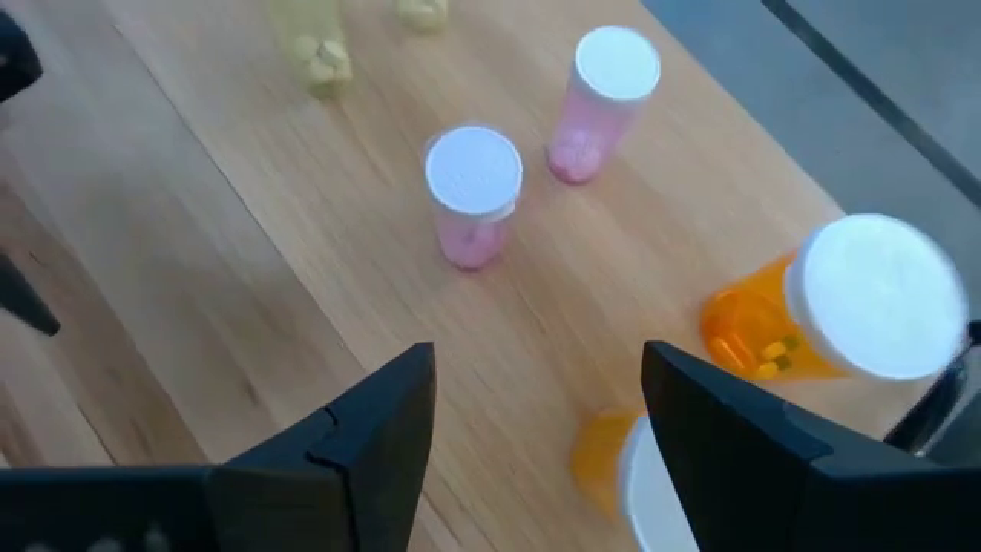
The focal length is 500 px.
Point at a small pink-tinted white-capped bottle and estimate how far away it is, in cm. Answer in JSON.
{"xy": [615, 77], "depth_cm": 14.4}
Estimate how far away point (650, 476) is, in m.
0.109
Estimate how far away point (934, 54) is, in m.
1.468
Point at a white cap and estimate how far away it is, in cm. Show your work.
Position in the image: (874, 289)
Opposite edges: (813, 234), (944, 366)
Size in the image = √((944 − 813)² + (366 − 234)²) = 186 px
Actual size ≈ 4.5 cm
Distance from the camera = focal length × actual size ÷ size in the image = 500 × 4.5 ÷ 186 = 12.1 cm
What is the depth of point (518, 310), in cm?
18.7
